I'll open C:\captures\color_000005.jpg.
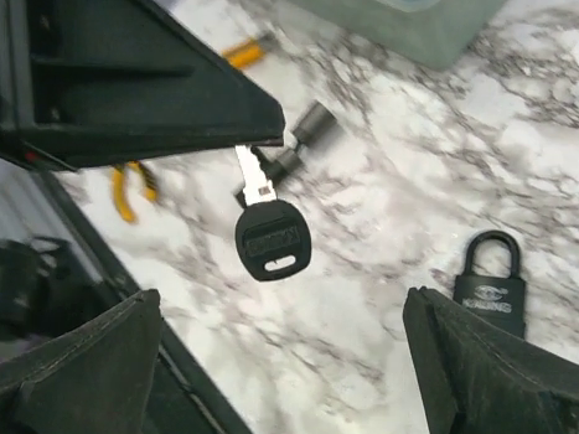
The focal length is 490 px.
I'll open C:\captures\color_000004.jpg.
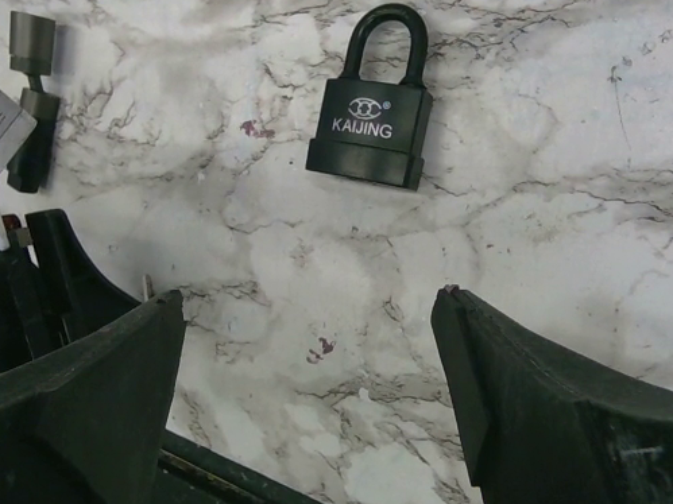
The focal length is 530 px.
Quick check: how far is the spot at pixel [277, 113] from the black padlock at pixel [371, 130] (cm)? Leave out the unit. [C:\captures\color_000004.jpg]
7.8
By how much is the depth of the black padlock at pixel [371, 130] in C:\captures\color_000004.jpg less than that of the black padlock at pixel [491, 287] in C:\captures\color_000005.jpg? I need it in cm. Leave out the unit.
10.1
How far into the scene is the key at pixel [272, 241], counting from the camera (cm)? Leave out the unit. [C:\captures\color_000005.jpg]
17.3
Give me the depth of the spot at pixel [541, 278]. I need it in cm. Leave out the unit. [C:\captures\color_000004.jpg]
24.6
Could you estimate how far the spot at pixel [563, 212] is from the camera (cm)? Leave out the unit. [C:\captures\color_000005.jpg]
36.9
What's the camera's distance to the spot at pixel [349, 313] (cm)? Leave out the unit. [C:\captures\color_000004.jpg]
29.3
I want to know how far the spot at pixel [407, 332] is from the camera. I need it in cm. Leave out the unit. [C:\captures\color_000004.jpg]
27.9
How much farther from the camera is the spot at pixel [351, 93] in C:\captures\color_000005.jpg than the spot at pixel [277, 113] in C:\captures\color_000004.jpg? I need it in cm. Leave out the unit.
19.5
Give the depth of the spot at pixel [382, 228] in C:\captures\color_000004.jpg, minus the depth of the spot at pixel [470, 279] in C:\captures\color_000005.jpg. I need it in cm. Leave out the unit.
-7.9
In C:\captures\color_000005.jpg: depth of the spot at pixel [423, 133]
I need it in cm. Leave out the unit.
44.7
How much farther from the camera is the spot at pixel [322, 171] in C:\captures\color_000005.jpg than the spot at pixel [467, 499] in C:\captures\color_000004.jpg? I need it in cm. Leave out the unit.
21.0
